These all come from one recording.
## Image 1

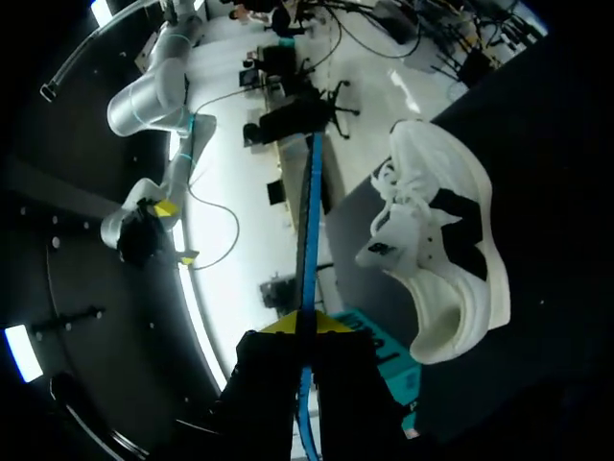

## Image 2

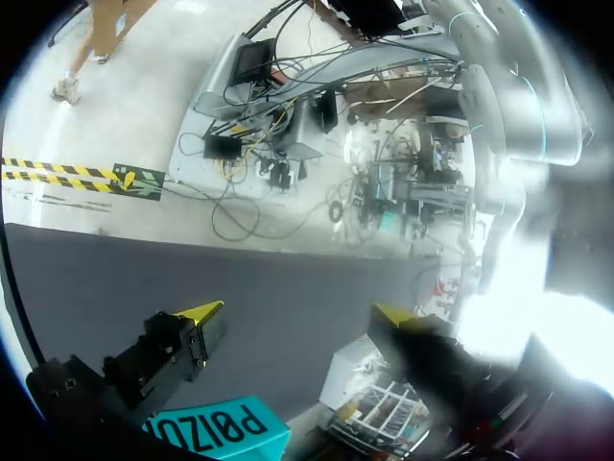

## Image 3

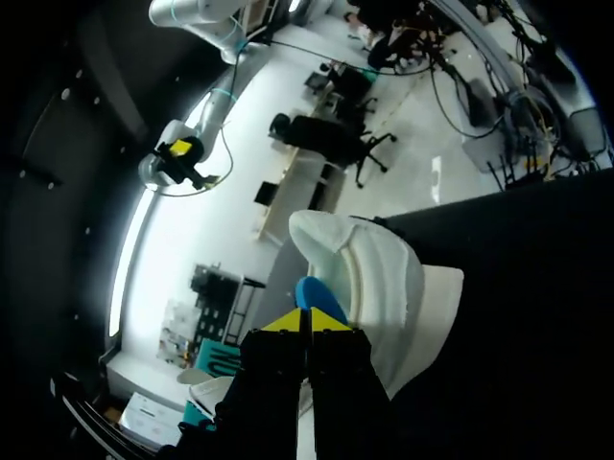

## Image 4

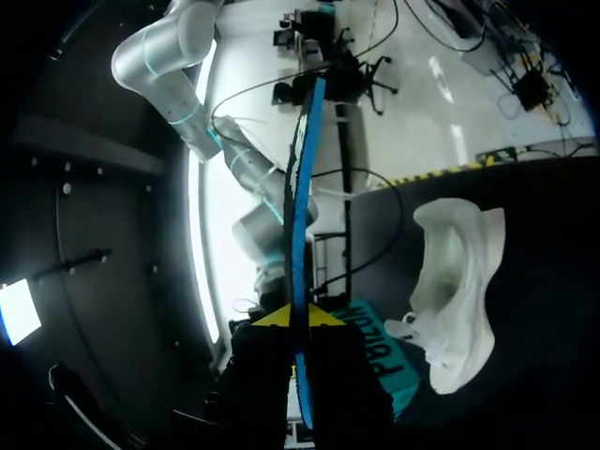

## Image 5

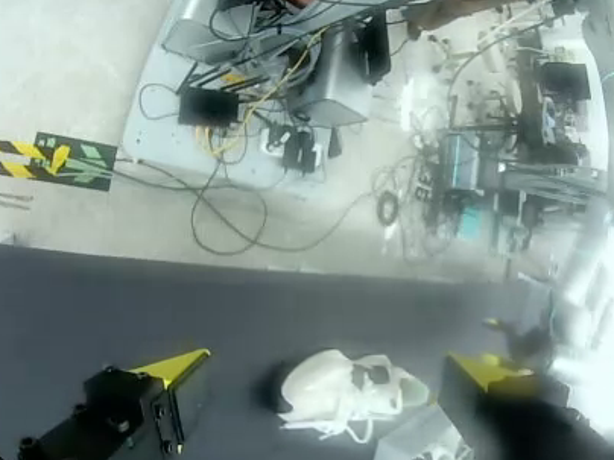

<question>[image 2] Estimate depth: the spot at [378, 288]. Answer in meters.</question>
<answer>0.87 meters.</answer>
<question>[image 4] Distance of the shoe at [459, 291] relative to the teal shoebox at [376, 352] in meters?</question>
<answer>0.35 meters.</answer>
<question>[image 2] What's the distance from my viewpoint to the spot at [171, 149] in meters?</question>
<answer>0.81 meters.</answer>
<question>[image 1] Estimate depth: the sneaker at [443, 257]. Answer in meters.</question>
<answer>0.15 meters.</answer>
